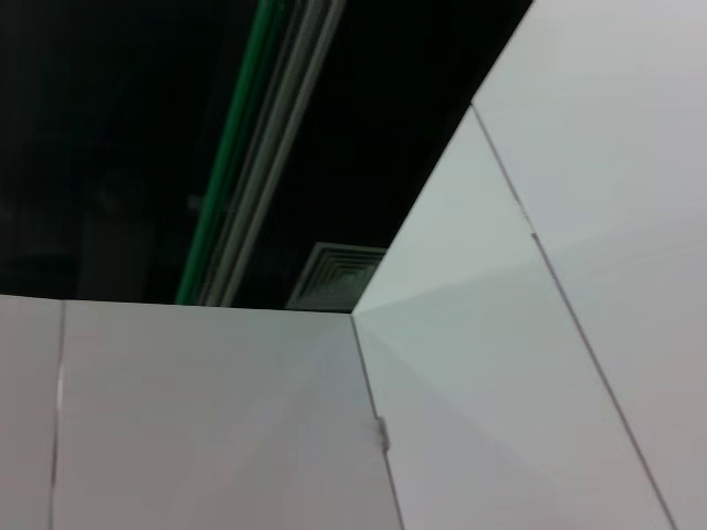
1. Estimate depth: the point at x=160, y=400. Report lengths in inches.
31.9 in
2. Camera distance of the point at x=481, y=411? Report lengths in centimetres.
69.1 cm
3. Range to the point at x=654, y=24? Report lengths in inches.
20.4 in
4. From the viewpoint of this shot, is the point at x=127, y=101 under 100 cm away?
no
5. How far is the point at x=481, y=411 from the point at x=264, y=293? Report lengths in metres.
2.452 m
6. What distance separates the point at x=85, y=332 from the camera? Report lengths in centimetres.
83.7 cm
